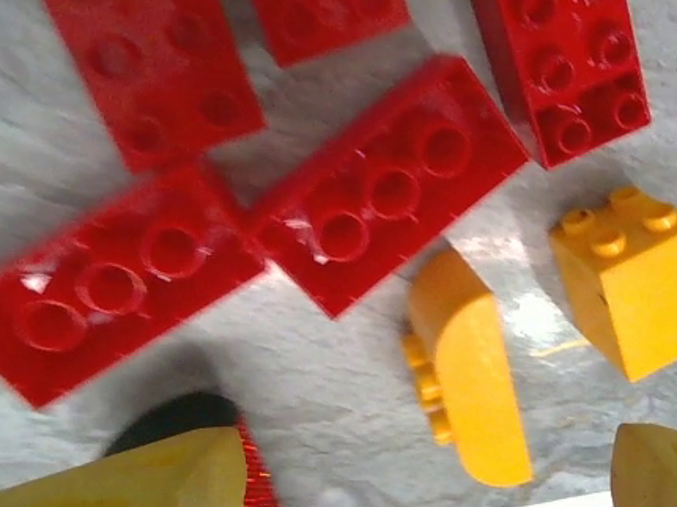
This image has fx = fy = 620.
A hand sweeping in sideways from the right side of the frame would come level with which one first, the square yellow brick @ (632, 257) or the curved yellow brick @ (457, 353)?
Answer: the square yellow brick
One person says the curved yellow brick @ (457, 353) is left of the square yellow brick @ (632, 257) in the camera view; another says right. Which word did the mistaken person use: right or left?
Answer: right
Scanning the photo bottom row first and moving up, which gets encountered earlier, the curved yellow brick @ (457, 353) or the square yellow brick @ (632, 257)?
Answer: the curved yellow brick
